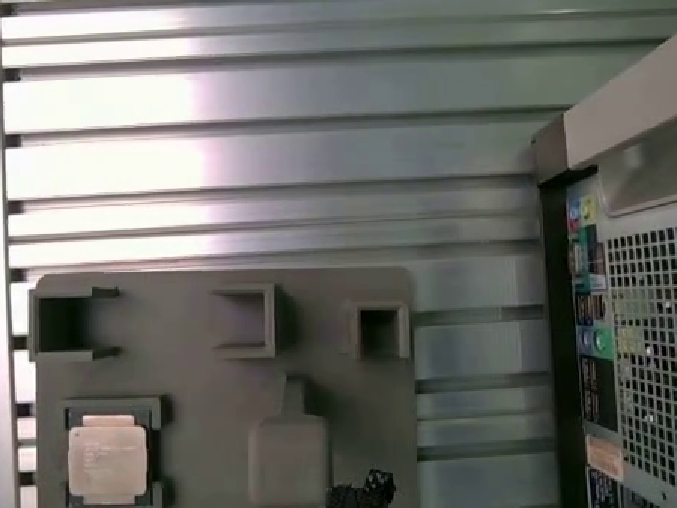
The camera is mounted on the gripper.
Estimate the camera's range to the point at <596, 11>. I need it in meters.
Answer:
0.370
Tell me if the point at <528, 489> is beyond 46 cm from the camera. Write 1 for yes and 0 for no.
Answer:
0
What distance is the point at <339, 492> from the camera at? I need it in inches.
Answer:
6.4
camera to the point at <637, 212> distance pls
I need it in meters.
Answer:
0.274
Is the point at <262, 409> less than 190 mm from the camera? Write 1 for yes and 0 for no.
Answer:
0
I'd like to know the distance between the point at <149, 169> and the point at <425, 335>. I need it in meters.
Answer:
0.190
